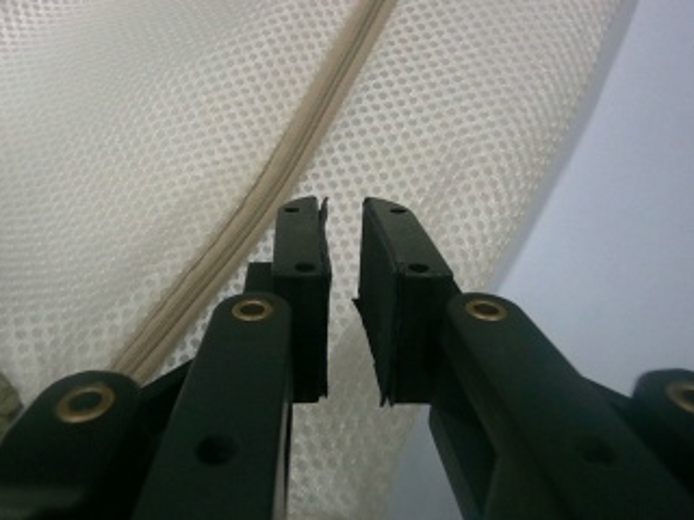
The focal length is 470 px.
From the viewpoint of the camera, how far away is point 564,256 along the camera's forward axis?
0.485ft

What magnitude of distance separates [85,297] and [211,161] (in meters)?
0.057

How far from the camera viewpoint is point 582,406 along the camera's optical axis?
0.191 ft

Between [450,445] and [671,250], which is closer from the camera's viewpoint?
[450,445]

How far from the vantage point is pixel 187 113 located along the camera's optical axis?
157 mm

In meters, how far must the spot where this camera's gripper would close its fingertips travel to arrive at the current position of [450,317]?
0.040

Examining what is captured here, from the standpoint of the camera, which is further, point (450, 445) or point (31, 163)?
point (31, 163)

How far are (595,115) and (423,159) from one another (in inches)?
2.91

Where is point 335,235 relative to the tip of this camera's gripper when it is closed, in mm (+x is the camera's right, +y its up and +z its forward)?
(0, 2, 23)

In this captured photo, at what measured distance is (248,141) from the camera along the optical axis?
15.2 centimetres

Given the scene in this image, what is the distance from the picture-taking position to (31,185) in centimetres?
14.7

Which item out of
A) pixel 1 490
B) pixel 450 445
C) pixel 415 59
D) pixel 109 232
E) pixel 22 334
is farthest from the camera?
pixel 415 59

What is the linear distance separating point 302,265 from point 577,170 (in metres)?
0.121

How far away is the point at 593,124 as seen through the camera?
0.174m

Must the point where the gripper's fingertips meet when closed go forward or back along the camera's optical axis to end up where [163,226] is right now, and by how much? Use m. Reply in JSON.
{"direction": "forward", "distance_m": 0.027}

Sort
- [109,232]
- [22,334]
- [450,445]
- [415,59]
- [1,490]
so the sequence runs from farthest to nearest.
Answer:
[415,59]
[109,232]
[22,334]
[450,445]
[1,490]

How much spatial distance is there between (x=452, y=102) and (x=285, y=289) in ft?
0.348

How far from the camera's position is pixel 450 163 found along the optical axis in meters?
0.149

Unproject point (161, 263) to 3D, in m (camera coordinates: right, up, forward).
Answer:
(-0.053, -0.001, 0.131)

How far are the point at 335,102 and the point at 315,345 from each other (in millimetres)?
96

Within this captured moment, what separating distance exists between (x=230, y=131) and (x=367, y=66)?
52mm

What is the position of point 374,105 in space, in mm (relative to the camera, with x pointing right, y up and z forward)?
(9, 51, 156)

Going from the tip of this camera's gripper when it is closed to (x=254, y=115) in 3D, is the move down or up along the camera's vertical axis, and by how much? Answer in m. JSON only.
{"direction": "up", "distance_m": 0.044}

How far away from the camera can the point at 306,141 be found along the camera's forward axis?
0.147 meters

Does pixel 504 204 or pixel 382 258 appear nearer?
pixel 382 258

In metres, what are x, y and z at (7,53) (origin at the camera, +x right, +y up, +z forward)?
(-0.131, 0.080, 0.171)

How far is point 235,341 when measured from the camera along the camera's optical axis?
0.068 meters
